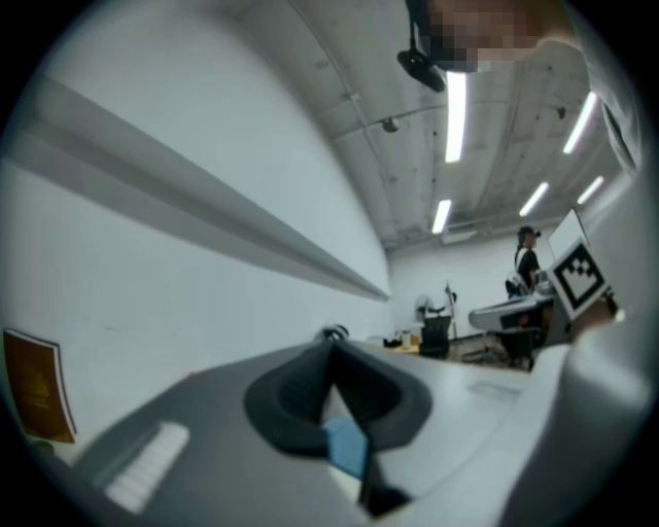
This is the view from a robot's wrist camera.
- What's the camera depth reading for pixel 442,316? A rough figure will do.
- 2263 millimetres.
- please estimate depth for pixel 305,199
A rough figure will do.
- 786 millimetres.
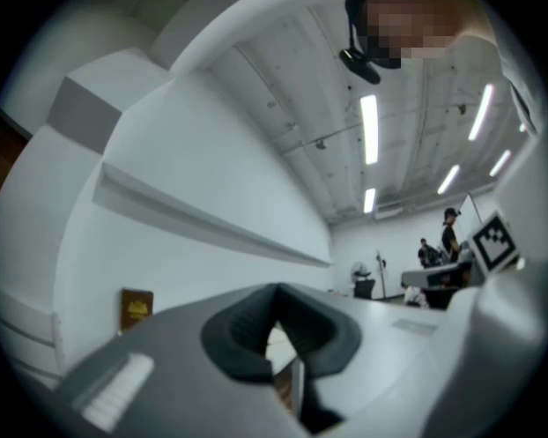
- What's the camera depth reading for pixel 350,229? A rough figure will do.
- 4548 millimetres.
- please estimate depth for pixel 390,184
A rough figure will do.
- 3096 millimetres.
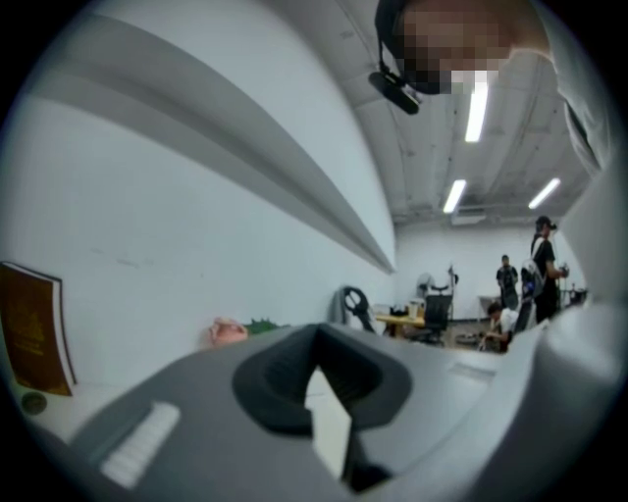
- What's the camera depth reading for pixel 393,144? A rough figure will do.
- 1735 millimetres.
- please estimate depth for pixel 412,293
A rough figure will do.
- 3594 millimetres.
